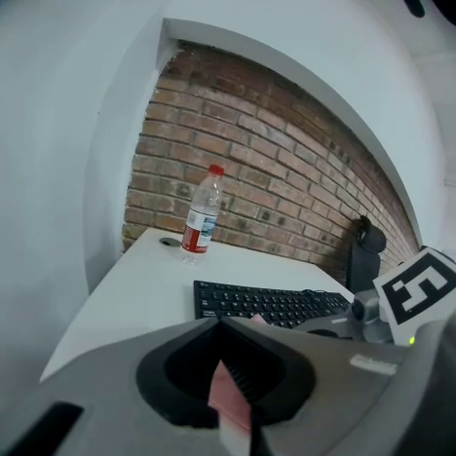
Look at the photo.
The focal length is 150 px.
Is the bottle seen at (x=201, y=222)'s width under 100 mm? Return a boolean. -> True
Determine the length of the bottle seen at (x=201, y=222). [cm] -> 19.6 cm
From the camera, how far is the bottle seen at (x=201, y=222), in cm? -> 30.0 cm
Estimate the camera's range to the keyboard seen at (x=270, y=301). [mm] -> 241 mm
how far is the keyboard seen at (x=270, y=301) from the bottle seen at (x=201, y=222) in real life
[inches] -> 8.0 in
